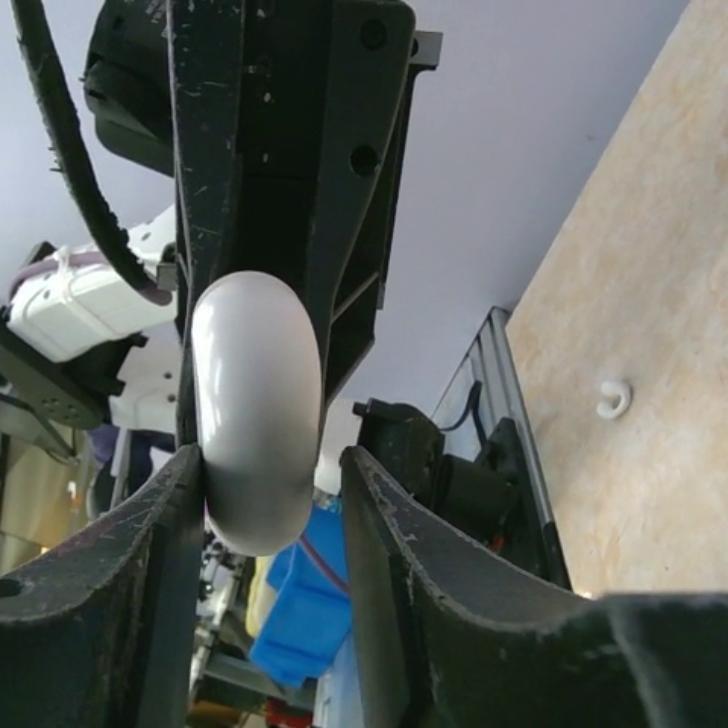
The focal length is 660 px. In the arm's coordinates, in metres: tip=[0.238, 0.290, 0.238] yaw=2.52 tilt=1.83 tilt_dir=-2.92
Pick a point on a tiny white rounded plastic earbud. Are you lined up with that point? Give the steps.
Tiny white rounded plastic earbud: at (618, 393)
Where the gripper would land, going straight down: (277, 459)
Gap right in the picture ≈ 0.060 m
Gap up in the picture ≈ 0.293 m
Picture right, in the arm's axes = (cos(yaw), sin(yaw)) = (cos(2.52), sin(2.52)) = (-0.813, 0.582)
Picture up, in the arm's axes = (-sin(yaw), cos(yaw)) = (-0.582, -0.813)
Move = gap right × picture right + gap up × picture up = 0.060 × (-0.813, 0.582) + 0.293 × (-0.582, -0.813) = (-0.219, -0.203) m
Target = tip + move = (0.238, 0.290) + (-0.219, -0.203) = (0.019, 0.087) m
Distance to move = √((-0.219)² + (-0.203)²) = 0.299 m
Lined up (within 0.02 m)? 0.299 ≥ 0.02, so no
